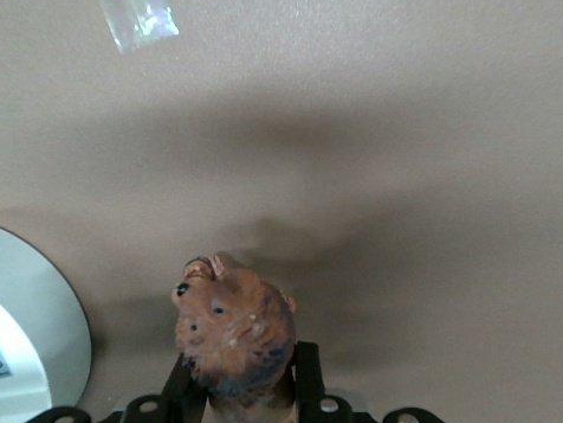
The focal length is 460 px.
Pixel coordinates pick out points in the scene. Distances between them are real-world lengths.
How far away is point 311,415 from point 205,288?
4.4cm

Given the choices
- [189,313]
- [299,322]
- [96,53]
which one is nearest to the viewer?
[189,313]

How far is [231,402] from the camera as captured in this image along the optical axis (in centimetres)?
13.4

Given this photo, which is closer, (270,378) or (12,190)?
(270,378)

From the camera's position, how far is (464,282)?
0.632 feet

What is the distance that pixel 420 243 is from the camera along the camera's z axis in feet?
0.616

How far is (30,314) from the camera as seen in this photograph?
0.170 meters

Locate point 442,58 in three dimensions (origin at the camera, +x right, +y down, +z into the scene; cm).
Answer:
(5.9, -5.6, 16.6)

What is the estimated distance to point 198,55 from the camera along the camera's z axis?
0.166m

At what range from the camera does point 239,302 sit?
133mm

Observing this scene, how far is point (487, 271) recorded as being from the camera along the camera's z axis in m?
0.191

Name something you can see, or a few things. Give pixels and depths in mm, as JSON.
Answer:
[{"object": "lion statue", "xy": [235, 353], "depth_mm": 125}]

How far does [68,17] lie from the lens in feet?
0.531

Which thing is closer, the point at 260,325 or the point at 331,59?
the point at 260,325

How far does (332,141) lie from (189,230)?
0.221 feet

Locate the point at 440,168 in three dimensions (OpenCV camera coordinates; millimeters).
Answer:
(62, -17, 178)

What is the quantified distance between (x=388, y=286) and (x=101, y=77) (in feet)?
0.461

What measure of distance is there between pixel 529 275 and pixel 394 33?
0.114 meters
